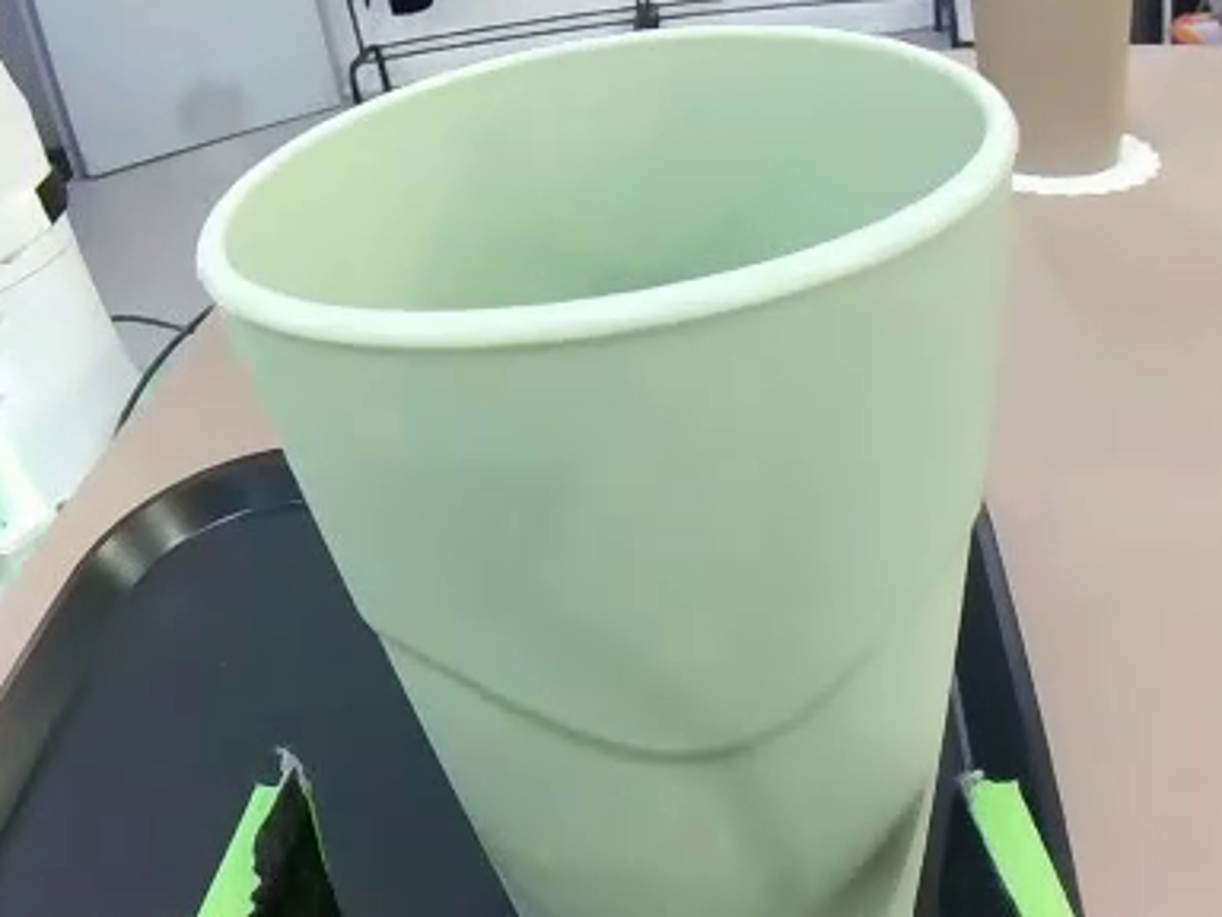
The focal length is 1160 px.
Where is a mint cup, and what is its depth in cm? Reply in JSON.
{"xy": [618, 329], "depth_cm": 8.4}
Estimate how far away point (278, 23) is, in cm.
368.8
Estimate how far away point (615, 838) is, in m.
0.130
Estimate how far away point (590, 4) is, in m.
3.639
